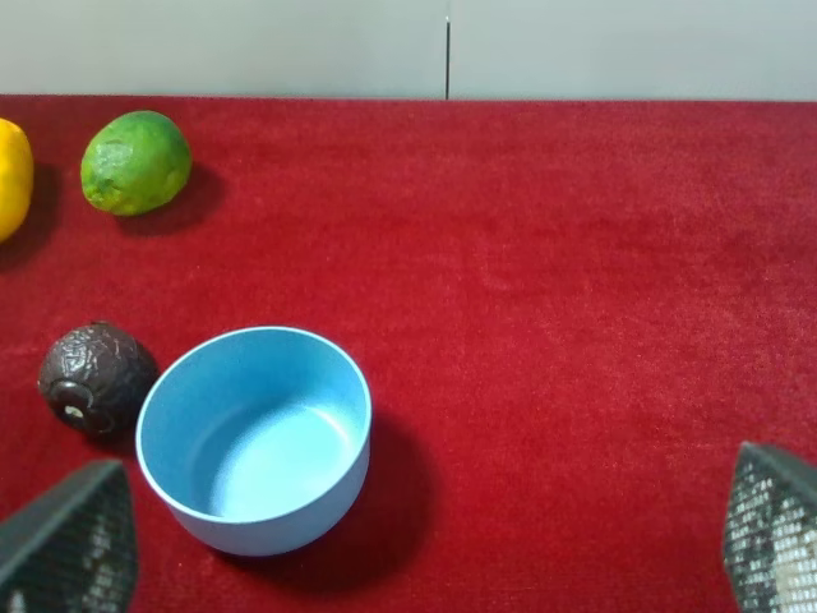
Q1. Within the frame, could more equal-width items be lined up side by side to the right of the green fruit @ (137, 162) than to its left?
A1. yes

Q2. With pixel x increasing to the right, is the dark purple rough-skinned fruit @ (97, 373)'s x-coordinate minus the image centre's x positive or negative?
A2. negative

